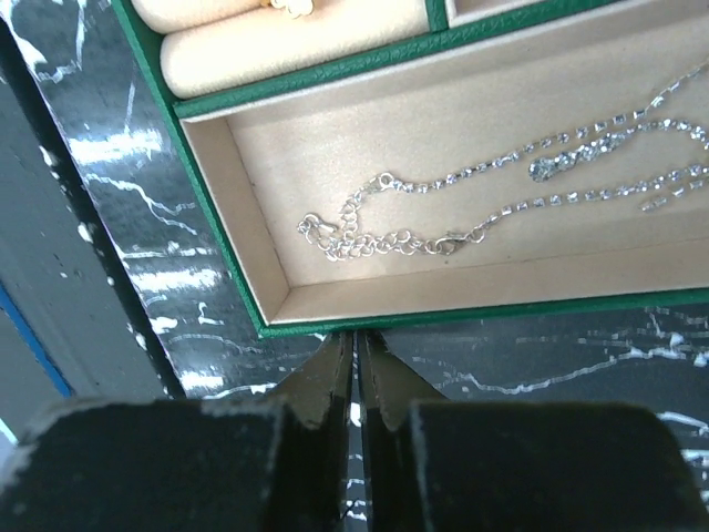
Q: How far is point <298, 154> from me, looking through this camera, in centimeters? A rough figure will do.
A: 12 cm
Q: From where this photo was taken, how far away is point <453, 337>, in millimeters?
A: 145 mm
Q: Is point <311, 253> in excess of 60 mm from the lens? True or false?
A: true
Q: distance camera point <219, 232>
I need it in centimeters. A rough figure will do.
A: 12 cm
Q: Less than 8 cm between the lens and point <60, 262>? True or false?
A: false
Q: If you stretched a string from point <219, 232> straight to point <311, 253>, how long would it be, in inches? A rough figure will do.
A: 1 in
